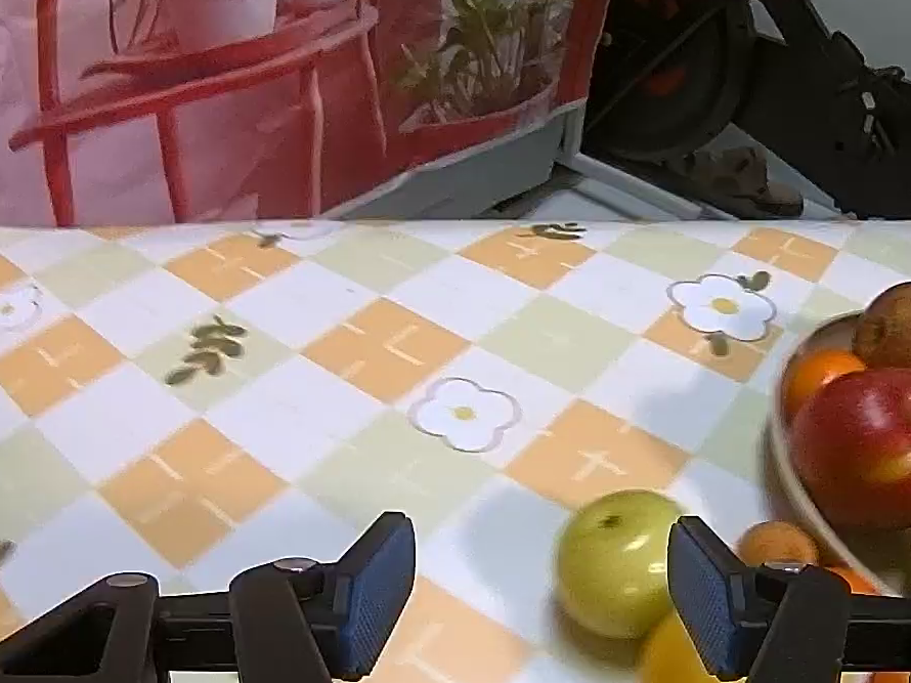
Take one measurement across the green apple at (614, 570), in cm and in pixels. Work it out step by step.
Actual size ≈ 4.3 cm
Edges: (607, 637), (623, 490)
Size in the image = √((623 - 607)² + (637 - 490)²) = 148 px
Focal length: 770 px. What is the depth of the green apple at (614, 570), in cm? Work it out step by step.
Depth = focal length × actual size / size in the image = 770 × 4.3 / 148 = 22.4 cm
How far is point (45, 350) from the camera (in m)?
0.289
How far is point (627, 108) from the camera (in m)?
1.285
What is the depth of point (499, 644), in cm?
22.0
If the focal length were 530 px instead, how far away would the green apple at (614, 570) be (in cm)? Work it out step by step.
Depth = focal length × actual size / size in the image = 530 × 4.3 / 148 = 15.4 cm
